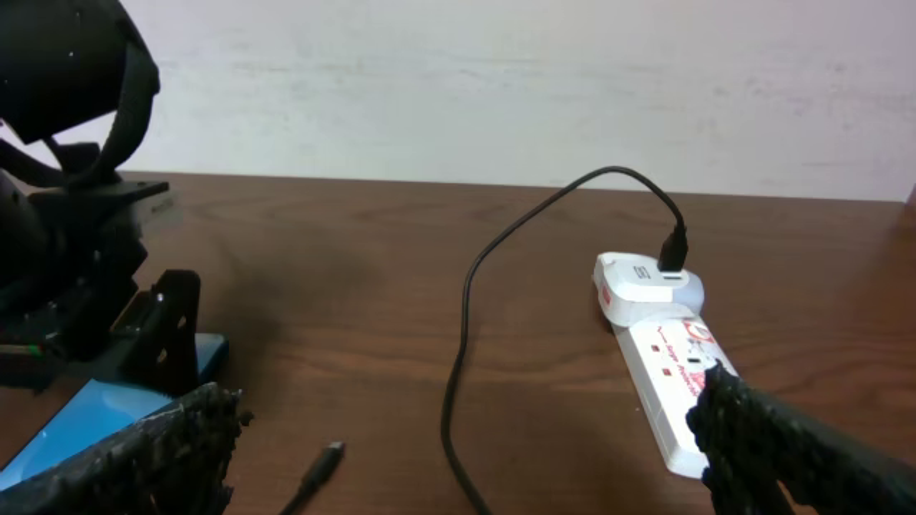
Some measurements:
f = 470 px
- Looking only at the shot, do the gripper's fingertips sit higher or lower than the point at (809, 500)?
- higher
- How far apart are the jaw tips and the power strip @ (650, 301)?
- around 27.0 cm
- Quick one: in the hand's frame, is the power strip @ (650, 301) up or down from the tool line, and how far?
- 9.4 cm down
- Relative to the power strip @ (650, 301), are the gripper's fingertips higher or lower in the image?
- lower
